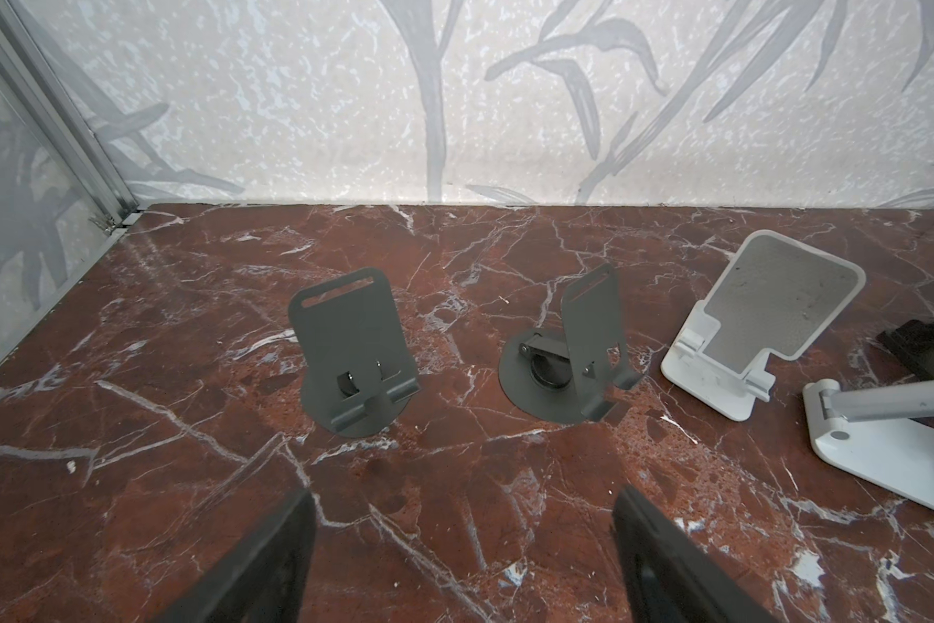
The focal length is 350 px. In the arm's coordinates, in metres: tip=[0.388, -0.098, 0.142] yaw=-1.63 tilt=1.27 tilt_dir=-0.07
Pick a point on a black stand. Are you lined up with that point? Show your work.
Black stand: at (360, 385)
Where the gripper would land if lowered straight down: (451, 600)
Offset right in the image: about -0.061 m
Offset up in the image: about 0.093 m
Image right, in the arm's axes = (cos(yaw), sin(yaw)) = (cos(-1.63), sin(-1.63)) = (-0.059, -0.998)
Image up, in the arm's axes = (-sin(yaw), cos(yaw)) = (0.998, -0.059)
Move = offset right * image right + offset up * image up = -0.061 * (-0.059, -0.998) + 0.093 * (0.998, -0.059) = (0.096, 0.055) m
Target = tip + move = (0.388, -0.098) + (0.096, 0.055) = (0.484, -0.043) m
Distance to move = sqrt(0.096^2 + 0.055^2) = 0.111 m
Lined up (within 0.02 m)? 0.111 >= 0.02, so no
